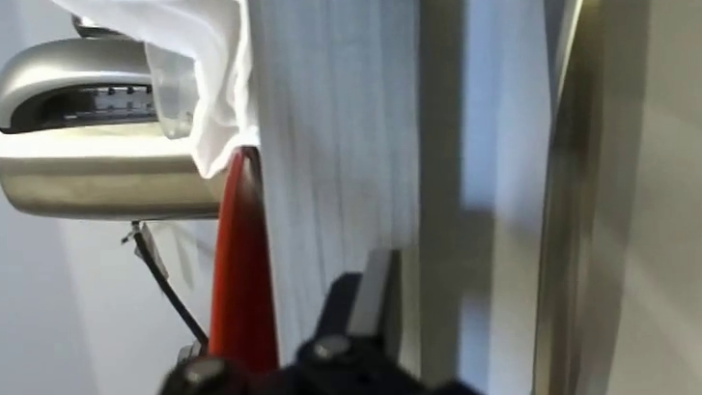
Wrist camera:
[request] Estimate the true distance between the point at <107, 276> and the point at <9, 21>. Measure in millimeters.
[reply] 289 millimeters.
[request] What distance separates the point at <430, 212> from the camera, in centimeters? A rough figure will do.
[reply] 18 centimeters.
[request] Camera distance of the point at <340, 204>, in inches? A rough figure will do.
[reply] 7 inches.
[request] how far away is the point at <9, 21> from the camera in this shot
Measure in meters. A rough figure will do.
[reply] 0.75 meters.
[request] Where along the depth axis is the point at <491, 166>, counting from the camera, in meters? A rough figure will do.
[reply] 0.18 meters.
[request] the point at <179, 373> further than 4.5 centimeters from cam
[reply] Yes.
